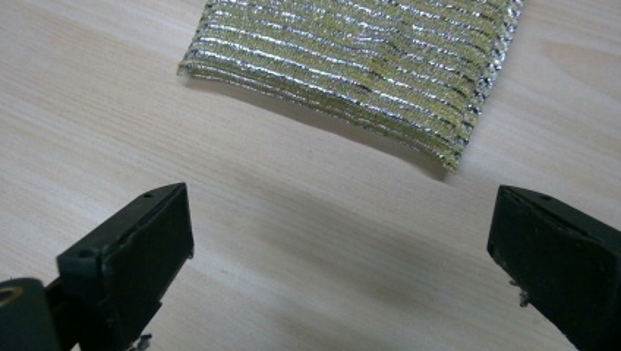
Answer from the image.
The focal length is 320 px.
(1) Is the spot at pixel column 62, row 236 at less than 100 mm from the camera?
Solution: No
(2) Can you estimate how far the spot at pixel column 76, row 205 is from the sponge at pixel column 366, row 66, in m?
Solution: 0.14 m
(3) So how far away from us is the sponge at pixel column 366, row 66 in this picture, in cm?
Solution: Roughly 12 cm.
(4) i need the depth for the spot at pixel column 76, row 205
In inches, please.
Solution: It's 6 in away.
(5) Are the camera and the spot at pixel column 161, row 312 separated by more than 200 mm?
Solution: No
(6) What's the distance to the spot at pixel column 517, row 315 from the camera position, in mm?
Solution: Estimated at 120 mm.
